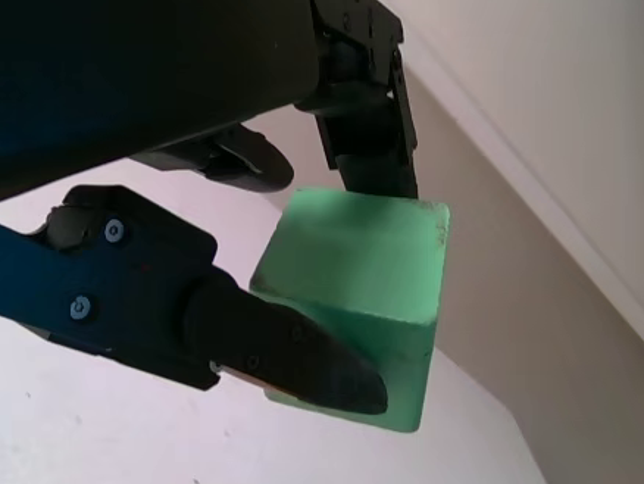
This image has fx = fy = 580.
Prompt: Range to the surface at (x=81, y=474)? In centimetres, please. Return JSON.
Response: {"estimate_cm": 25.5}

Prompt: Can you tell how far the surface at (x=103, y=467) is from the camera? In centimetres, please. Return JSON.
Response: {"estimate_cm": 26.6}

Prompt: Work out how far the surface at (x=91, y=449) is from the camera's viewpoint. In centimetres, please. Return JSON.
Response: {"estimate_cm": 26.6}

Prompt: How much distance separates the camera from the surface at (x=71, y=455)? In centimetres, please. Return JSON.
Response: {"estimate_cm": 25.6}

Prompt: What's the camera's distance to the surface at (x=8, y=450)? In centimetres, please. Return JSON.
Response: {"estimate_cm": 23.6}

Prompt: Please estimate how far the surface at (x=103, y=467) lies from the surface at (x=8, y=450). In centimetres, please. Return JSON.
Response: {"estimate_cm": 4.6}

